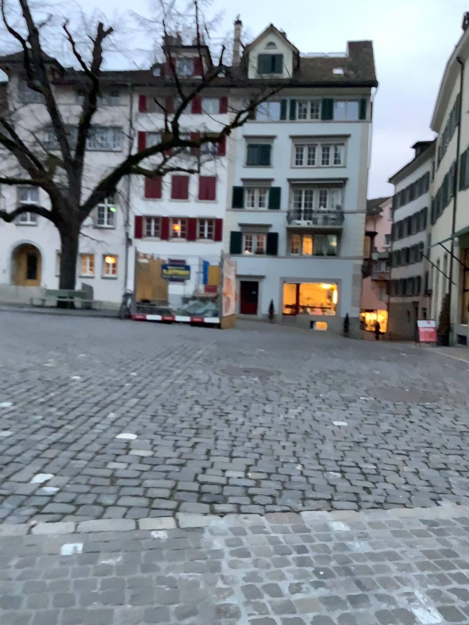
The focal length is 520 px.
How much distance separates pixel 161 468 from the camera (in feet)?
11.8

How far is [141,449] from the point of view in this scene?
399cm

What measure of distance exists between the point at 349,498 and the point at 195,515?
100cm

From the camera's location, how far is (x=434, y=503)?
324 centimetres

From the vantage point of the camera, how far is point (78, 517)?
278 centimetres

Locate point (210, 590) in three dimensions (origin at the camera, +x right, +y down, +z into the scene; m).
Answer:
(-0.10, 1.18, 2.16)

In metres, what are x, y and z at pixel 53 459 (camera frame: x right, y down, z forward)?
(-1.27, 1.08, 3.68)

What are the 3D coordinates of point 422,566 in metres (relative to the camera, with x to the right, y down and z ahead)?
(0.88, 1.22, 2.44)

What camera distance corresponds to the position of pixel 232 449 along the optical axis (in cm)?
413

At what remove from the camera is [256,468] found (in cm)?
371

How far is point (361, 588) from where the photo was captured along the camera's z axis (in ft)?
7.32

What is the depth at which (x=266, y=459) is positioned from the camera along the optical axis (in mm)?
3936

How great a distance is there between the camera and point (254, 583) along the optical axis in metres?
2.22

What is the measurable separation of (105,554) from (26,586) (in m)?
0.38
